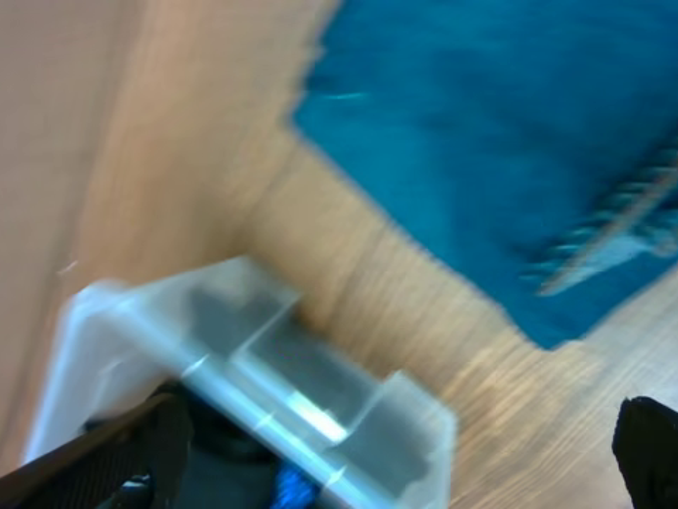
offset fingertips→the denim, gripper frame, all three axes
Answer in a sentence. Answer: Seen from the gripper's frame, the fingertips reach the denim by moving 4.7 cm to the right, 4.1 cm up and 18.3 cm forward.
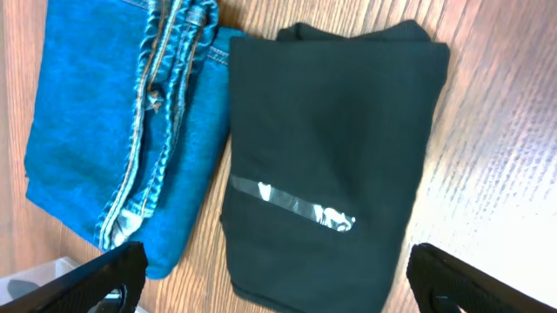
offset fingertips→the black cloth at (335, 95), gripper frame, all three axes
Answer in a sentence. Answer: Seen from the gripper's frame, the fingertips reach the black cloth by moving 4.0 cm to the right, 2.8 cm up and 12.2 cm forward.
